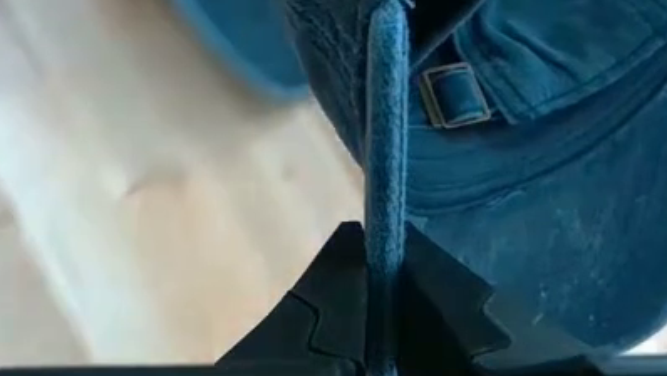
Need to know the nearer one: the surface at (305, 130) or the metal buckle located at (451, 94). The metal buckle located at (451, 94)
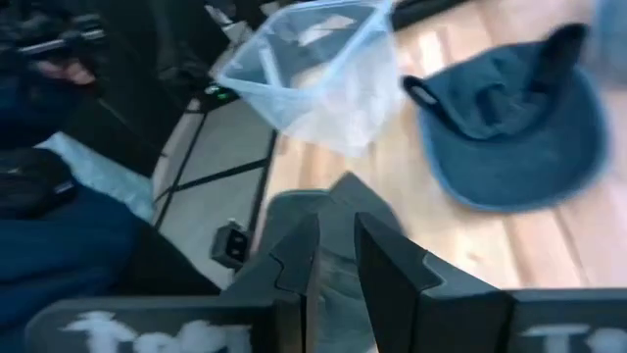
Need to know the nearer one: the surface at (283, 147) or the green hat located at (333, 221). The green hat located at (333, 221)
